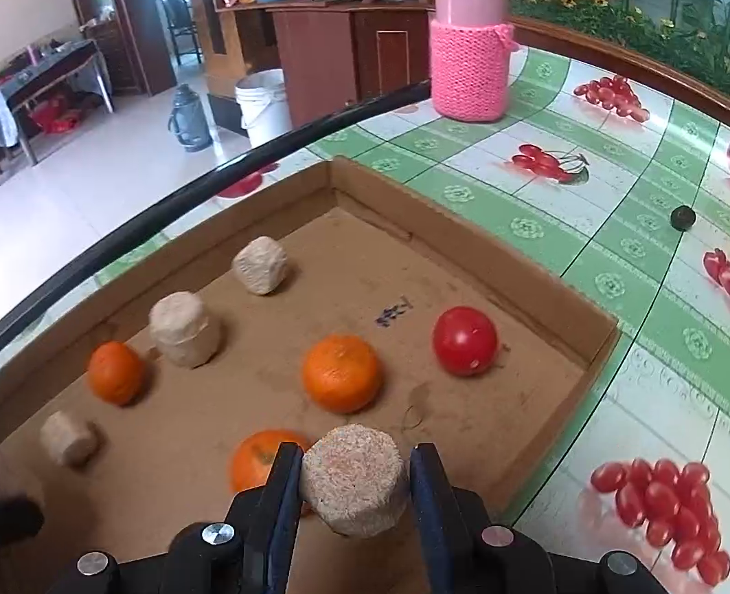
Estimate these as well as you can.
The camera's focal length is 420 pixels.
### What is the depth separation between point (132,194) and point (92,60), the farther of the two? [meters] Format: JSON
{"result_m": 0.67}

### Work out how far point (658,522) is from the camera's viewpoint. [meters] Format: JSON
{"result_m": 0.13}

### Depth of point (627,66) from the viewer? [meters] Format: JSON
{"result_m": 0.79}

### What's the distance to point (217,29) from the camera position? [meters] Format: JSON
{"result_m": 1.73}

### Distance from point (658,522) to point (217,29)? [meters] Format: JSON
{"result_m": 2.32}

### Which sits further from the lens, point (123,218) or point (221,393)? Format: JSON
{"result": "point (123,218)"}

